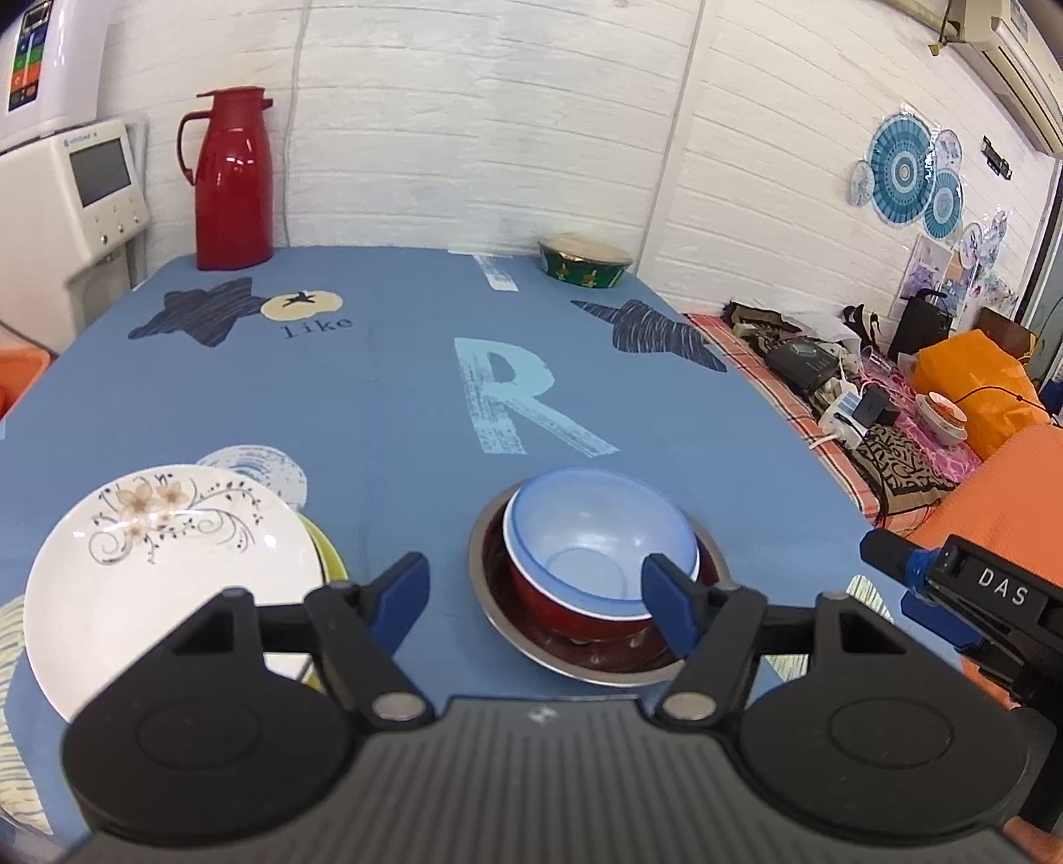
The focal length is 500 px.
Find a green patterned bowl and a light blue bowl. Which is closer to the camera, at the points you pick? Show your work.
Green patterned bowl: at (573, 259), depth ≈ 74.1 cm
Light blue bowl: at (581, 532), depth ≈ 30.0 cm
Depths: 30.0 < 74.1
Closer to the camera: light blue bowl
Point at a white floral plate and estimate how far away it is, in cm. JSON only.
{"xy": [157, 541], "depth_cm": 22.1}
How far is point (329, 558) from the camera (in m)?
0.25
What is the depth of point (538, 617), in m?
0.24
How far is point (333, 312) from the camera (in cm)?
54.0
